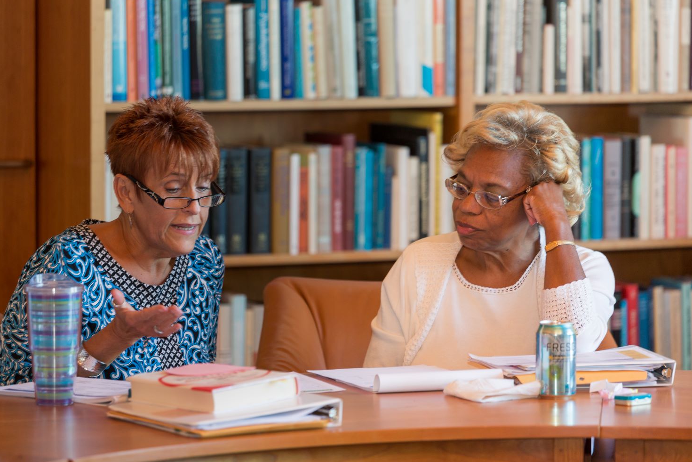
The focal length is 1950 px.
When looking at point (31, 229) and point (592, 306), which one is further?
point (31, 229)

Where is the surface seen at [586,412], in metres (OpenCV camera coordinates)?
(0.41, 0.30, 3.29)

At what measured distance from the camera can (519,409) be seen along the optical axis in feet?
10.9

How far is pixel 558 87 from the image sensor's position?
640cm

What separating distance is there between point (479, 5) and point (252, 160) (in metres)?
0.89

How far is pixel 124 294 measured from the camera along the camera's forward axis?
4.40m

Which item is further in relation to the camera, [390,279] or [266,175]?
[266,175]

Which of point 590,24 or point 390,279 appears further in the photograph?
point 590,24

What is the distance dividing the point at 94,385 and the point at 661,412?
1.01 metres

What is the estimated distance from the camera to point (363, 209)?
615cm

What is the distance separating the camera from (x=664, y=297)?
266 inches

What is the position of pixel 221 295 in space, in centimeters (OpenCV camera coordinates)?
(-38, 20, 603)

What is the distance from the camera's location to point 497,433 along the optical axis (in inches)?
121

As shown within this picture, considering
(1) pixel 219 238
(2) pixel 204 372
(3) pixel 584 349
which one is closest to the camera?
(2) pixel 204 372

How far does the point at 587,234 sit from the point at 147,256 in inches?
96.9

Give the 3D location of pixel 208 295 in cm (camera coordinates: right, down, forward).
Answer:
(-33, 16, 475)

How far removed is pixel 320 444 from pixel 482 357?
1038 millimetres

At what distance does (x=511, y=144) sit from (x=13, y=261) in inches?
84.4

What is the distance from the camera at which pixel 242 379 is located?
3.08m

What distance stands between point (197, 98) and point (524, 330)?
1.61 meters

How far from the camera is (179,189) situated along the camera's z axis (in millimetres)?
4363

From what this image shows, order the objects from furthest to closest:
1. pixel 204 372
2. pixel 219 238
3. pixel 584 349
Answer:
pixel 219 238 → pixel 584 349 → pixel 204 372

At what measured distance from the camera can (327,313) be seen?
204 inches
